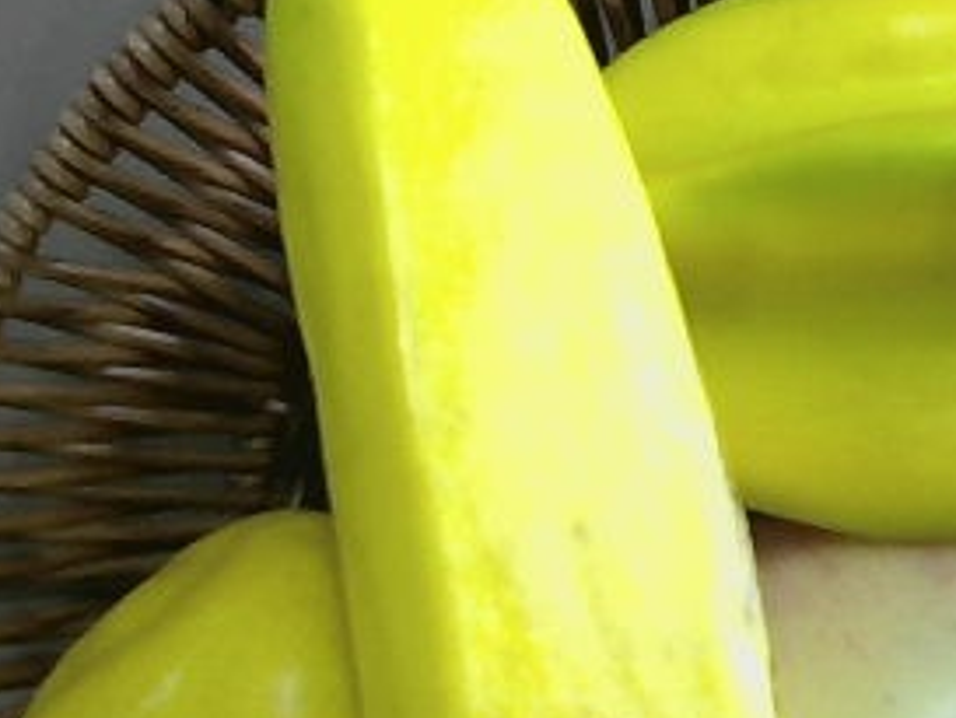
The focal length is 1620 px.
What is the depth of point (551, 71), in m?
0.168
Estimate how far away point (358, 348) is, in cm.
15.9
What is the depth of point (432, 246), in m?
0.158
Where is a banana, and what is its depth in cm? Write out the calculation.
Pixel: (548, 555)
Edges: (322, 444), (700, 392)
Span in pixels = √((700 − 322)² + (444 − 392)²) = 382 px
Actual span ≈ 3.8 cm
Depth = focal length × actual span / span in pixels = 1620 × 3.8 / 382 = 16.1 cm
